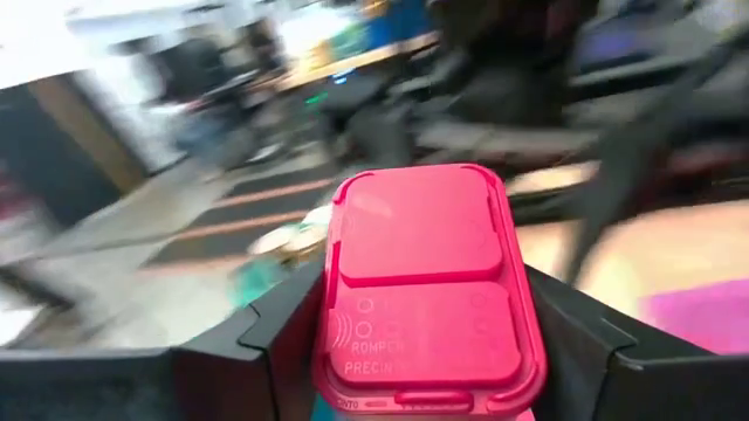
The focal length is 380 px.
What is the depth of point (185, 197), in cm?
436.5
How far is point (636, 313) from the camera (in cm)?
39.7
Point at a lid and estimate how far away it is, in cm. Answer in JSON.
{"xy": [430, 338], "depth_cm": 7.6}
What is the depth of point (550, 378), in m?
0.076
